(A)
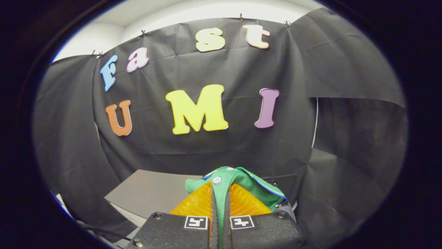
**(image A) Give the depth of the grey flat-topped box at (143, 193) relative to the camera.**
I'd say 13.6 inches.

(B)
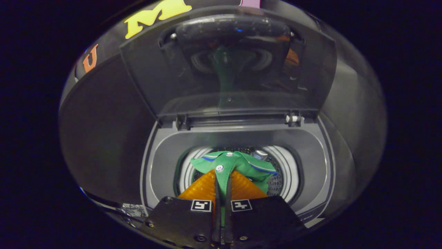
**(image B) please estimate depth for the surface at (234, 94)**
7.5 inches from the camera.

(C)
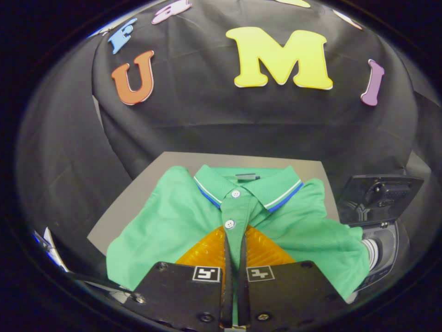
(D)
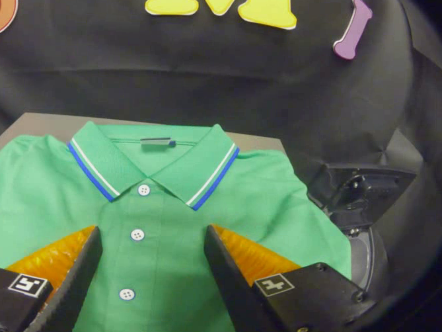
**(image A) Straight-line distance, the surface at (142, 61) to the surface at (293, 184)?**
About 63.2 inches.

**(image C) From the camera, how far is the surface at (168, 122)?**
25.2 inches, roughly.

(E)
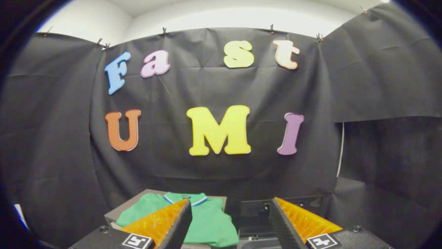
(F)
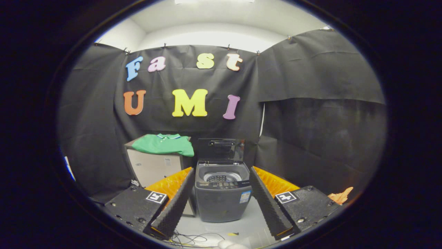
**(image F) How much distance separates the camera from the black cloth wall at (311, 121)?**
Close to 24.9 inches.

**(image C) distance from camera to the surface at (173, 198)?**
About 7.6 inches from the camera.

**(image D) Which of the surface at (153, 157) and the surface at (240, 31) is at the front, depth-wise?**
That's the surface at (153, 157).

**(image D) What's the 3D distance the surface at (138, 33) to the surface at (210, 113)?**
About 12.8 inches apart.

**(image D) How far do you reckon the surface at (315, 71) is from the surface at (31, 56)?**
It's about 32.9 inches.

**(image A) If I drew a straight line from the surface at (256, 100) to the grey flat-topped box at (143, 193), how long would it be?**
31.7 inches

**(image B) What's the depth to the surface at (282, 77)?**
The surface at (282, 77) sits about 5.9 inches away.

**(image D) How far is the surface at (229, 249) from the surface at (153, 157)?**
4.3 inches

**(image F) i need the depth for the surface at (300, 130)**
The depth is 28.7 inches.

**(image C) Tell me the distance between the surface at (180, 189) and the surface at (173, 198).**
They're about 0.7 inches apart.

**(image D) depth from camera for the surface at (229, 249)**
Approximately 4.8 inches.

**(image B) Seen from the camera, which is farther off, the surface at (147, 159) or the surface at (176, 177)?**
the surface at (176, 177)

